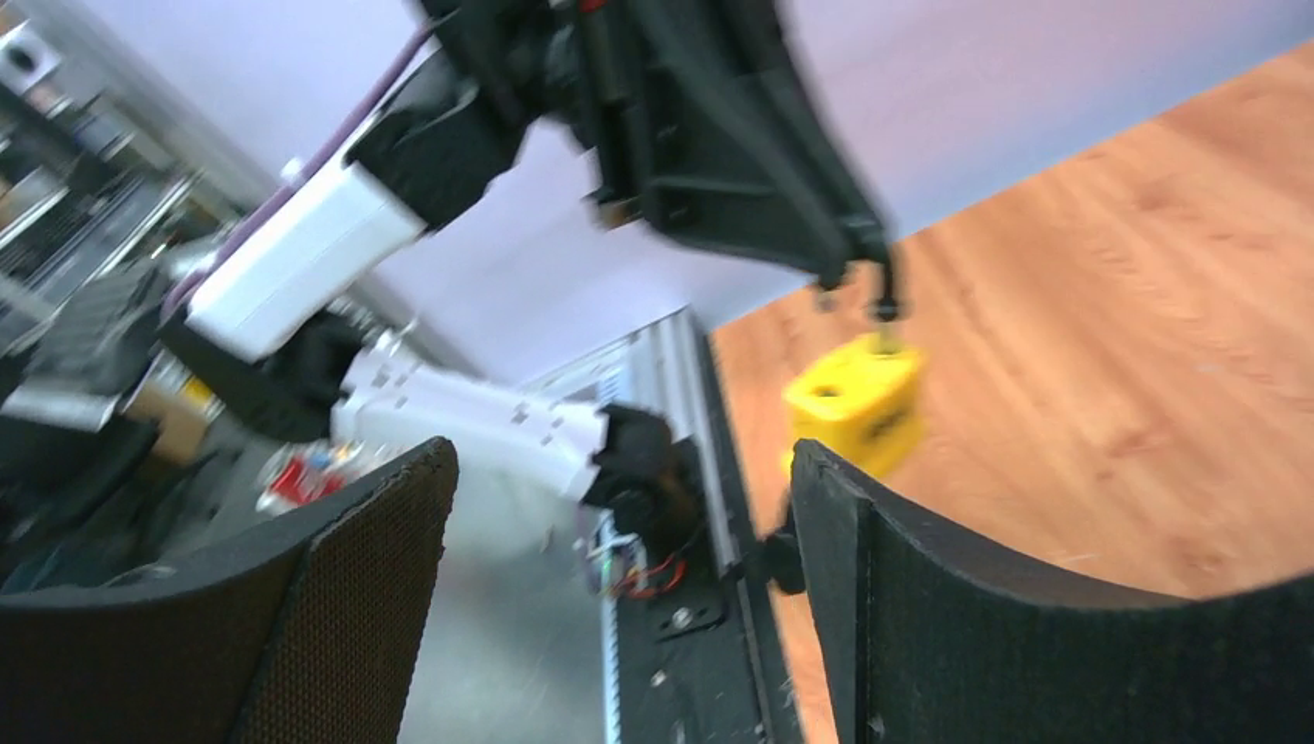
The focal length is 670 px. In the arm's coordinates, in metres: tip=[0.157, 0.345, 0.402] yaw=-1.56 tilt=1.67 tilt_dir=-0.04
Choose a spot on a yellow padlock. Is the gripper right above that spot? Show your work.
Yellow padlock: at (851, 399)
Where the gripper would land: below the image
Error right in the image ≈ 0.046 m
Error up in the image ≈ 0.039 m
Image right, in the arm's axes = (cos(yaw), sin(yaw)) = (cos(-1.56), sin(-1.56)) = (0.011, -1.000)
Image up, in the arm's axes = (-sin(yaw), cos(yaw)) = (1.000, 0.011)
Move = error right × image right + error up × image up = 0.046 × (0.011, -1.000) + 0.039 × (1.000, 0.011) = (0.040, -0.046) m
Goal = tip + move = (0.157, 0.345) + (0.040, -0.046) = (0.197, 0.299) m
Distance to move = √(0.040² + (-0.046)²) = 0.061 m
Lined up (within 0.02 m)? 0.061 ≥ 0.02, so no
